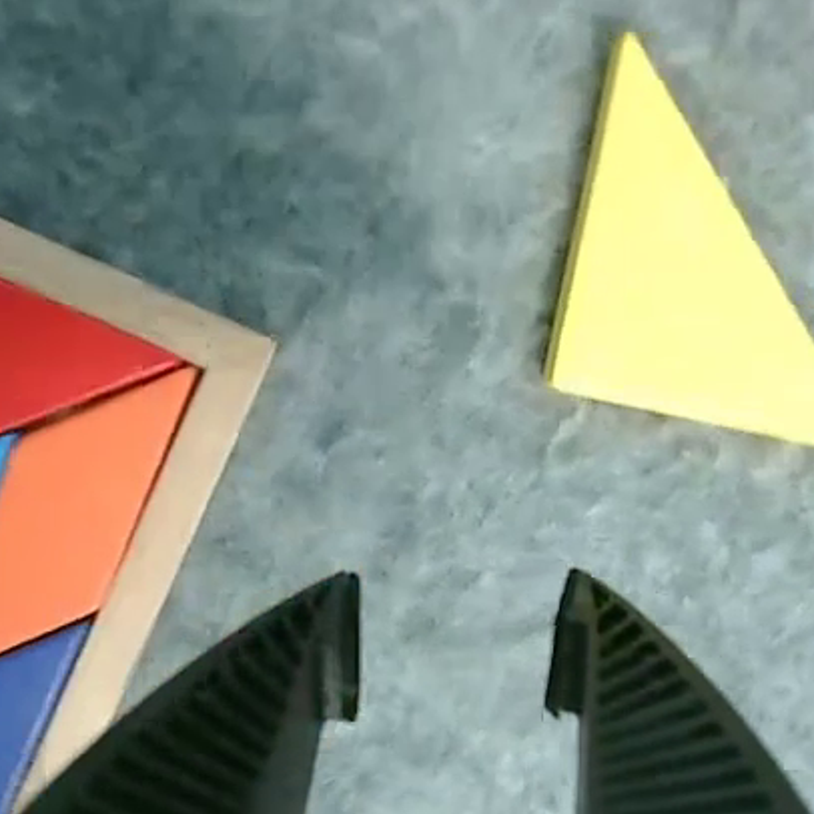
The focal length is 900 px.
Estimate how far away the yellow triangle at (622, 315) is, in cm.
18.2
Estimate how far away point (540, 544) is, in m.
0.190
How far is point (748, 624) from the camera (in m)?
0.198
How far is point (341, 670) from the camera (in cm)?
11.4
